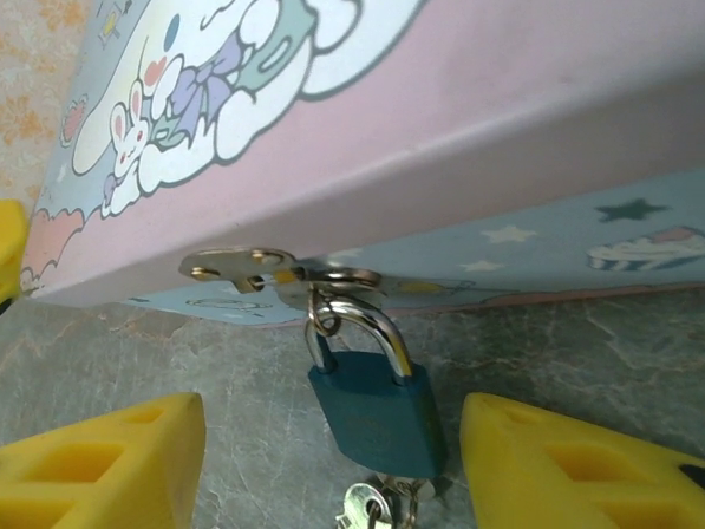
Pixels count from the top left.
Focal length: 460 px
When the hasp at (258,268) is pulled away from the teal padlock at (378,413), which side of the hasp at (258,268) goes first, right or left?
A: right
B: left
B

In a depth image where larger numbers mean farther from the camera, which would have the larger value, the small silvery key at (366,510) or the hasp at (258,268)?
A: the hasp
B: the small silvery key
B

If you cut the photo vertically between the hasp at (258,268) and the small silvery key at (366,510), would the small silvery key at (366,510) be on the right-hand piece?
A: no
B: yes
B

